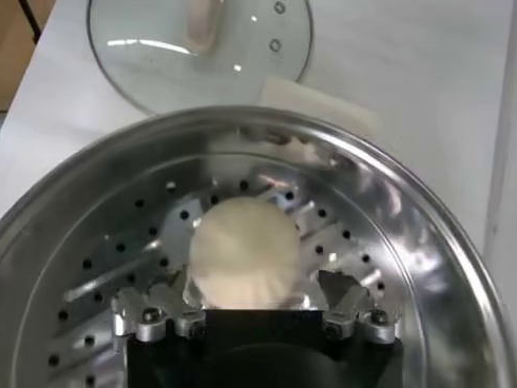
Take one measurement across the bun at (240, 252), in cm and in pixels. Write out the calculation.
Actual size ≈ 7.0 cm
Edges: (190, 250), (301, 255)
Size in the image = √((301 - 190)² + (255 - 250)²) = 111 px
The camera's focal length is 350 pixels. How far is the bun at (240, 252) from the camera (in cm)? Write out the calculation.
Distance from the camera = focal length · actual size / size in the image = 350 · 7.0 / 111 = 22.1 cm
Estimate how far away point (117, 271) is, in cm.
23.7
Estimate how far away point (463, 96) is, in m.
0.461
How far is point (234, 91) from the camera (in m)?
0.425
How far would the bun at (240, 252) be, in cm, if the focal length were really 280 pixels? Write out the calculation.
Distance from the camera = focal length · actual size / size in the image = 280 · 7.0 / 111 = 17.7 cm
